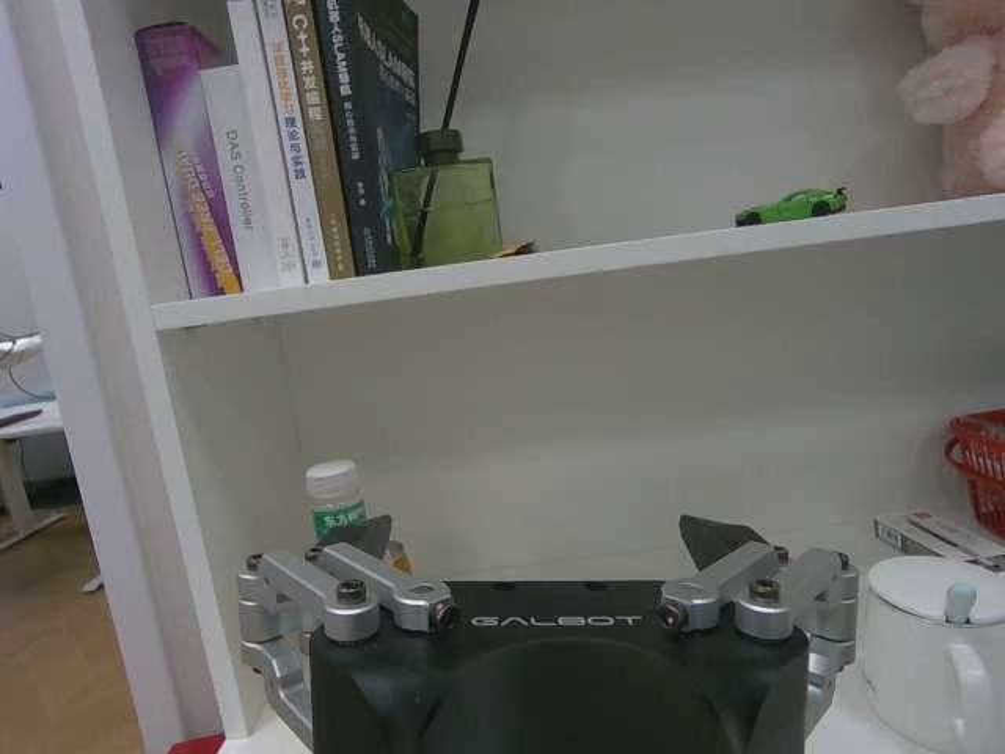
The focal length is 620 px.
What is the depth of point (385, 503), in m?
0.71
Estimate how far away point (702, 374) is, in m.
0.69
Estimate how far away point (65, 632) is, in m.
2.28
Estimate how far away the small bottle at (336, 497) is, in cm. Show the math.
Physical size: about 3.9 cm
Edge pixels: (310, 503), (361, 493)
Size in pixels = sqrt((361 - 310)^2 + (503 - 493)^2) = 52 px
Distance from the camera = focal length * physical size / size in pixels = 620 * 3.9 / 52 = 46.5 cm
